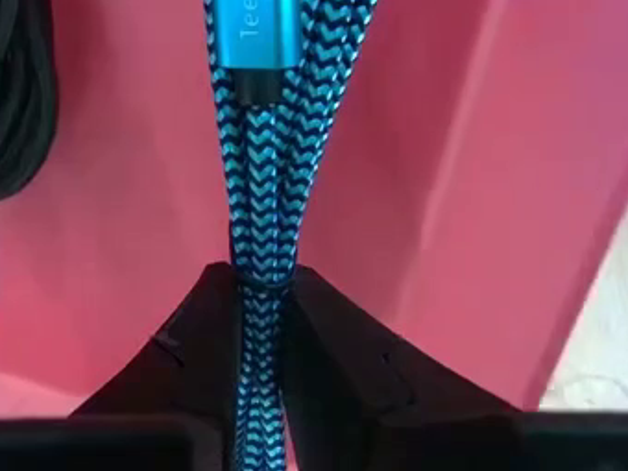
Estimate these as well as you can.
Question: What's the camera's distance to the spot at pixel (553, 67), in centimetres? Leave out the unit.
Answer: 12.9

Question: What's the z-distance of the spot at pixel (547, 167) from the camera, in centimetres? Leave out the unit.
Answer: 13.6

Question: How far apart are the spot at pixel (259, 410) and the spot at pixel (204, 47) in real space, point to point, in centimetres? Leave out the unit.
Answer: 8.1

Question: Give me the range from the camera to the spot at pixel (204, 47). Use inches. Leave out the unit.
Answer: 5.2

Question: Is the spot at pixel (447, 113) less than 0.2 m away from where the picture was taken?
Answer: yes

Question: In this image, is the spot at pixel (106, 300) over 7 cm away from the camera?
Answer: yes

